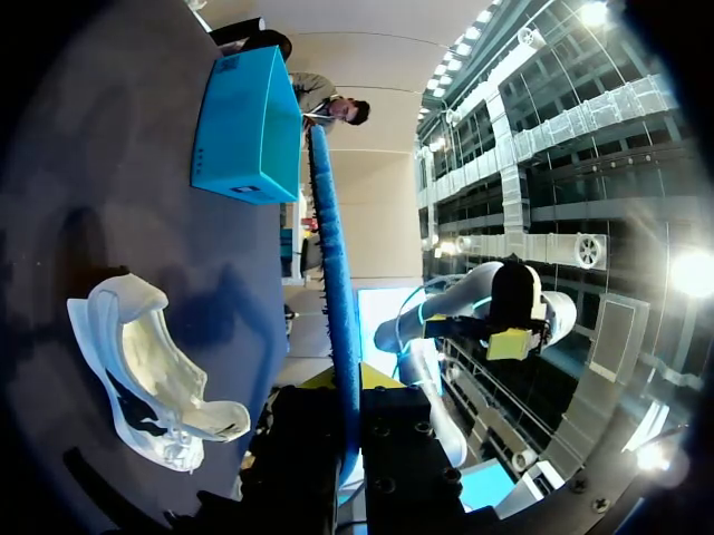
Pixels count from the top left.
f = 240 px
The distance between the lens and the spot at pixel 375,274 is 8 ft.
The estimated depth of the spot at pixel 374,201 from the camera is 8 ft.
The distance from the spot at pixel 205,303 to the spot at pixel 375,274 is 7 ft.
The camera is separated from the spot at pixel 405,159 by 8 ft.
